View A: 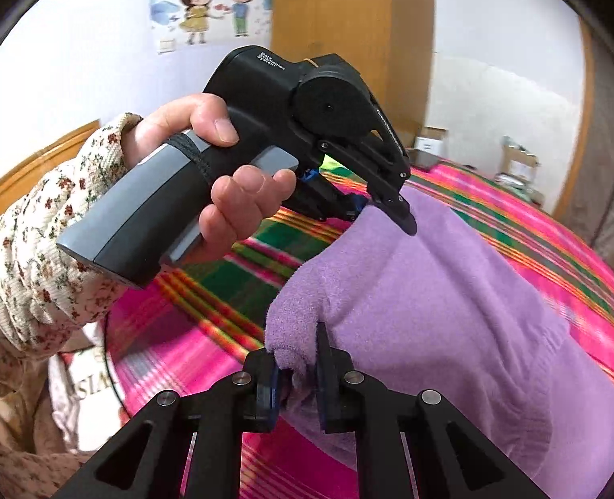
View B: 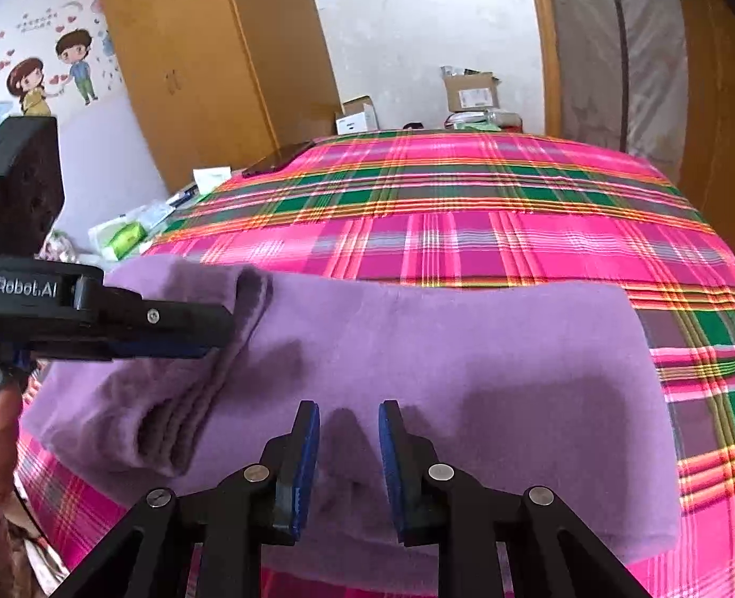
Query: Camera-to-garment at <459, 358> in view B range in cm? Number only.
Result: 15.3
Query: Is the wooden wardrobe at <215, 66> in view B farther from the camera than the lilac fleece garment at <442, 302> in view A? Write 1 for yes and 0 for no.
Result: 1
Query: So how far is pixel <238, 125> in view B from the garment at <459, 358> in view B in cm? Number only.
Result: 125.0
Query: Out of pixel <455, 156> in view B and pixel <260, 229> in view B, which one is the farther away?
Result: pixel <455, 156> in view B
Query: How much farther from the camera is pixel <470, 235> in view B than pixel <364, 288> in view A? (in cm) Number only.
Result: 12.3
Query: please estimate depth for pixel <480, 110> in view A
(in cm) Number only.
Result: 98.2
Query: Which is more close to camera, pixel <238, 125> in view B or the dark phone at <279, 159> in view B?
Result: dark phone at <279, 159> in view B
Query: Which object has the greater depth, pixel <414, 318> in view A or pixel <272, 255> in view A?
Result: pixel <272, 255> in view A
